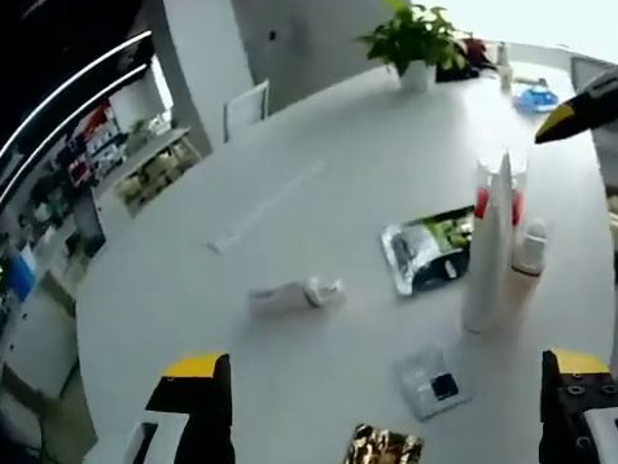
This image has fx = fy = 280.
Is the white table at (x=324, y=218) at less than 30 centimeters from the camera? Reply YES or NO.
NO
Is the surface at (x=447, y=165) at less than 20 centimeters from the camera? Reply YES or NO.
NO
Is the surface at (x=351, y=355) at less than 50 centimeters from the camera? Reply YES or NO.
YES
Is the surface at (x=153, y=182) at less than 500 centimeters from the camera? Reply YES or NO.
YES
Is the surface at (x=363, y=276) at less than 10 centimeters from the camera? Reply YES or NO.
NO
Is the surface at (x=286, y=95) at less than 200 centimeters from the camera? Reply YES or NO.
NO
